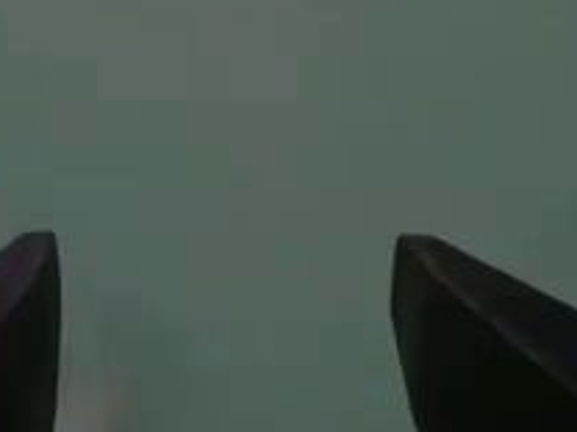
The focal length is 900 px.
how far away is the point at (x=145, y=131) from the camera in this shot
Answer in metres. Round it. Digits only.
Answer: 0.27
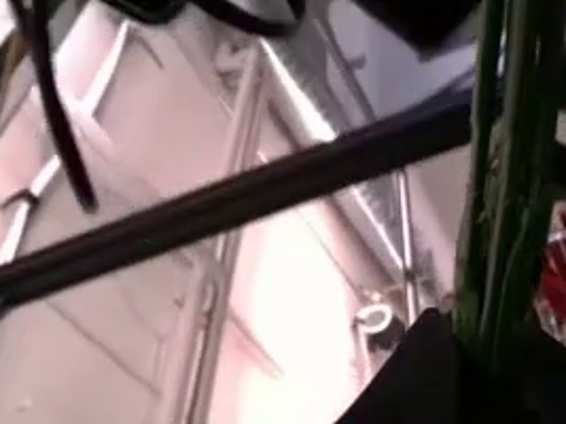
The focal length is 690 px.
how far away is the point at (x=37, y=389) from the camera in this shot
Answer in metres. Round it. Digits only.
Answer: 2.53
